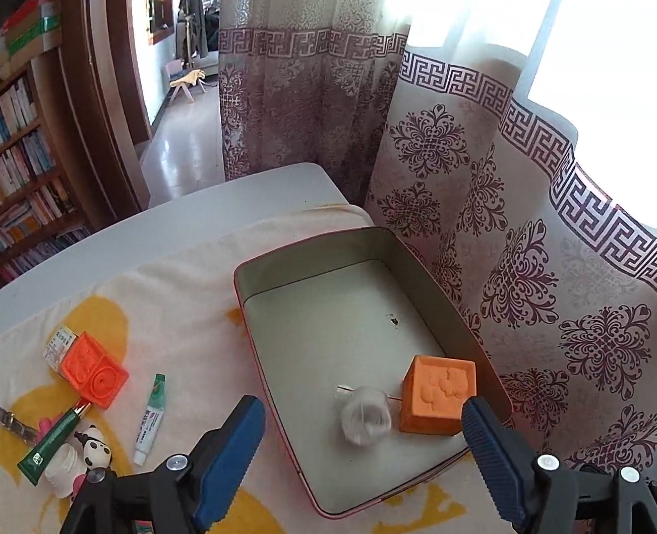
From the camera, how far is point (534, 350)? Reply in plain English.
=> Roughly 30.1 cm.
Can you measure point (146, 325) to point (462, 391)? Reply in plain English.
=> Looks like 34.1 cm.
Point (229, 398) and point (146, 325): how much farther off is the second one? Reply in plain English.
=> Estimated 5.2 cm.
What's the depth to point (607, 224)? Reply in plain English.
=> Estimated at 16.7 cm.
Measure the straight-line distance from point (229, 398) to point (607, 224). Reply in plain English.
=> About 36.4 cm apart.
